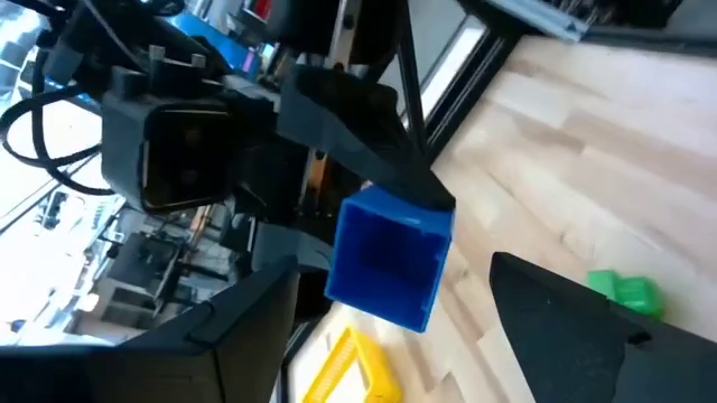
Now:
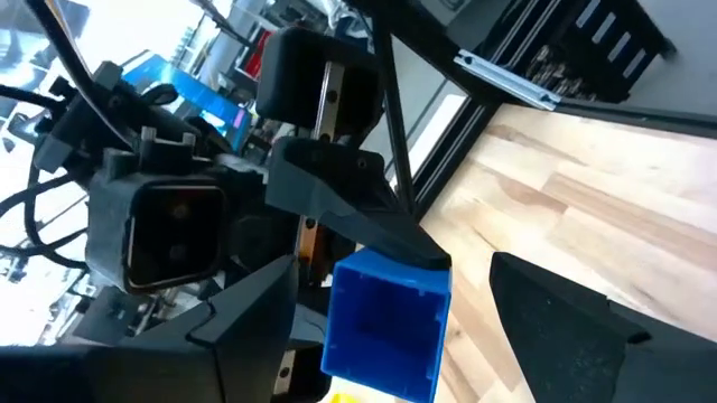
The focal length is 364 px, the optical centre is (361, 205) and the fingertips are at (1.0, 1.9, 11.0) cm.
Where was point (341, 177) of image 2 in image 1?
[352, 111]
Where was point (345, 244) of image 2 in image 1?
[353, 177]
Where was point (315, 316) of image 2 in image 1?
[320, 244]
